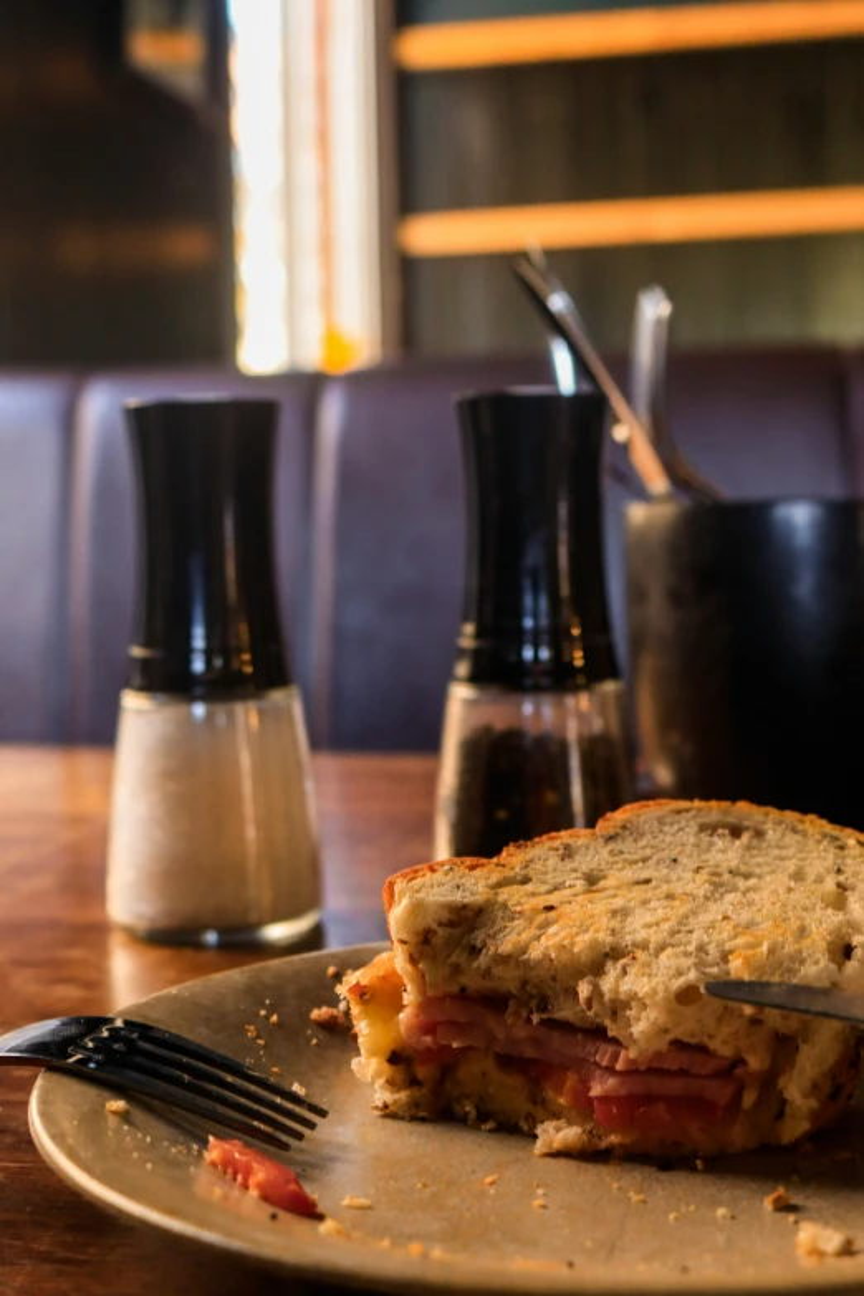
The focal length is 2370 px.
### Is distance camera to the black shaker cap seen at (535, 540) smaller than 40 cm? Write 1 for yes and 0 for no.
0

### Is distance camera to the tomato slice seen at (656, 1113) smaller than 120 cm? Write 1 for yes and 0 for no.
1

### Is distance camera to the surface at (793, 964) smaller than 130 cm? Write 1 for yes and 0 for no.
1

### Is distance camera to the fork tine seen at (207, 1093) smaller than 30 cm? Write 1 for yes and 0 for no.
0

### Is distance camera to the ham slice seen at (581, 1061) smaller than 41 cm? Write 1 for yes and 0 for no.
0

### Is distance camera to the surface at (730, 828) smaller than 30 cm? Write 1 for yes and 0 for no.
0

